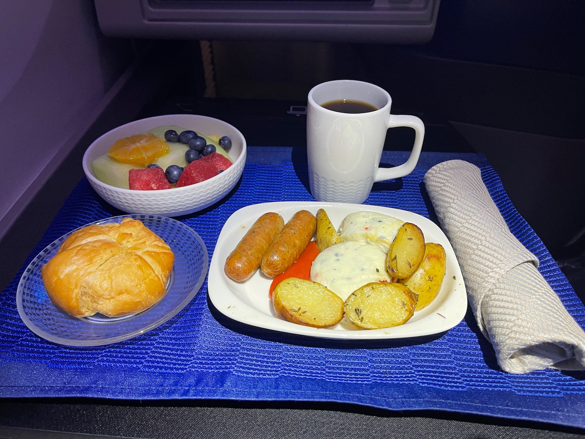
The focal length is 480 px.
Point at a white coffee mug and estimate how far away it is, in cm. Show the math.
Pixel: (352, 141)
Edge pixels: (341, 201), (362, 82)
Size in pixels = √((362 - 341)² + (201 - 82)²) = 121 px
True size ≈ 11.8 cm
Distance = focal length × true size / size in pixels = 480 × 11.8 / 121 = 46.8 cm
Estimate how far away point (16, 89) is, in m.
0.471
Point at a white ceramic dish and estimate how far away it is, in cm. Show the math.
Pixel: (258, 284)
Edge pixels: (209, 268), (465, 294)
Size in pixels = √((465 - 209)² + (294 - 268)²) = 257 px
True size ≈ 20.5 cm
Distance = focal length × true size / size in pixels = 480 × 20.5 / 257 = 38.3 cm
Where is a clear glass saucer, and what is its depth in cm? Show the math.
Pixel: (123, 325)
Edge pixels: (25, 323), (208, 258)
Size in pixels = √((208 - 25)² + (323 - 258)²) = 194 px
True size ≈ 15.5 cm
Distance = focal length × true size / size in pixels = 480 × 15.5 / 194 = 38.4 cm
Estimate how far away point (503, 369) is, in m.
0.352
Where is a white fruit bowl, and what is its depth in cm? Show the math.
Pixel: (173, 195)
Edge pixels: (87, 178), (244, 160)
Size in pixels = √((244 - 87)² + (178 - 160)²) = 158 px
True size ≈ 15.2 cm
Distance = focal length × true size / size in pixels = 480 × 15.2 / 158 = 46.2 cm
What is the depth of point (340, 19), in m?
0.504
